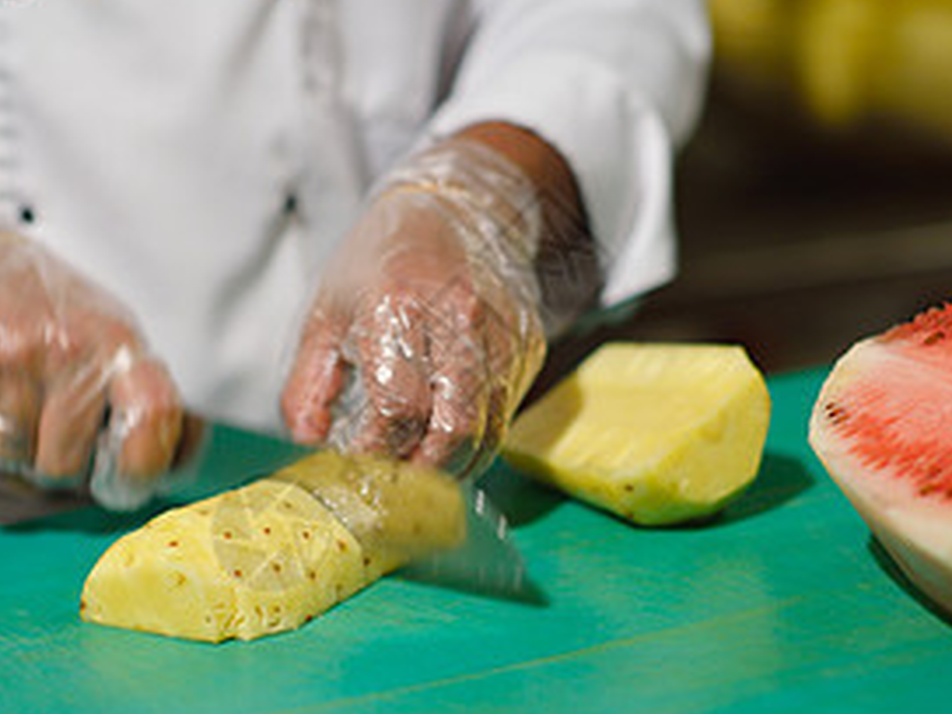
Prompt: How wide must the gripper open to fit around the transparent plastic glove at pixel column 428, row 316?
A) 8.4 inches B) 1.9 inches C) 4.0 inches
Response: C

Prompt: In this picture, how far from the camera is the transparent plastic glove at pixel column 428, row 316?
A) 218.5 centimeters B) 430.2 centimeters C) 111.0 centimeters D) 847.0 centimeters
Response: C

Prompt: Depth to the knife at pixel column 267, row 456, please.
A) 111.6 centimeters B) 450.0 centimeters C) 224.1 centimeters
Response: A

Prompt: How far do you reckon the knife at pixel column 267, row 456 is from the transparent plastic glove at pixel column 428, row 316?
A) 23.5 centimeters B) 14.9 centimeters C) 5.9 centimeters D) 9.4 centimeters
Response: D

